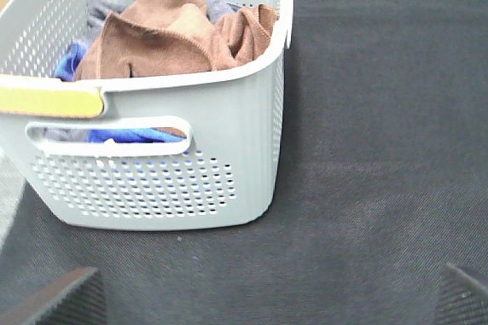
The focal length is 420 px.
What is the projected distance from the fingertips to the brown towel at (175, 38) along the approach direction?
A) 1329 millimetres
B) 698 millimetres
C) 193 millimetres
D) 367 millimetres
D) 367 millimetres
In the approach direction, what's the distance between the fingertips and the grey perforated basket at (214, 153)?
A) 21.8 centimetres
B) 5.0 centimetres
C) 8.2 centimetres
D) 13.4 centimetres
A) 21.8 centimetres
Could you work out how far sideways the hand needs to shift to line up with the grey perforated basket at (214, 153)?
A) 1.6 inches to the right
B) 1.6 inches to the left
B) 1.6 inches to the left
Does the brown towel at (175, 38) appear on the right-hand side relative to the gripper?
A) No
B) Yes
A) No
